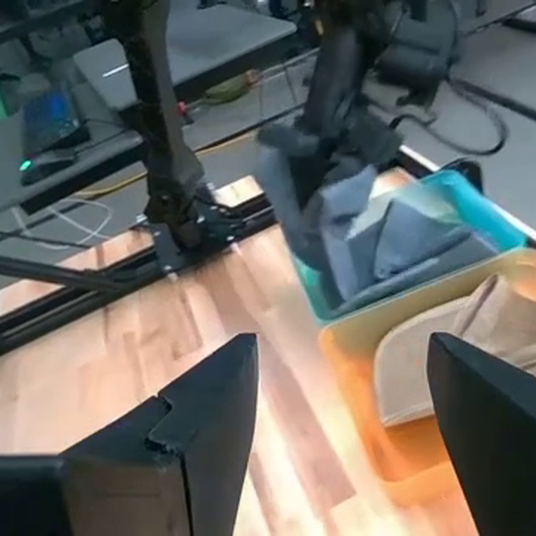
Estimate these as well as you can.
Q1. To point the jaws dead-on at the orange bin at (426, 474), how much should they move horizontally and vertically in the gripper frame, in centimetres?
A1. You'd go 9.1 cm right and 24.7 cm down.

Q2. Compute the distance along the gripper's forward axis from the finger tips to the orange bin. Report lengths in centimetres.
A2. About 22.0 cm.

